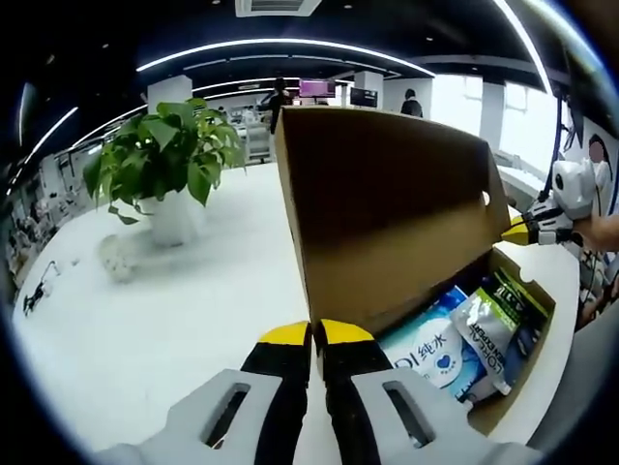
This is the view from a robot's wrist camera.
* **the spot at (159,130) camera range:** 8.0 in
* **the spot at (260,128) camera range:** 100.6 in
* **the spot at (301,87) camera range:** 105.9 in
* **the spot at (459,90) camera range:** 131.9 in
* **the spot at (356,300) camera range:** 5.7 in
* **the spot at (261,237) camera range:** 16.1 in
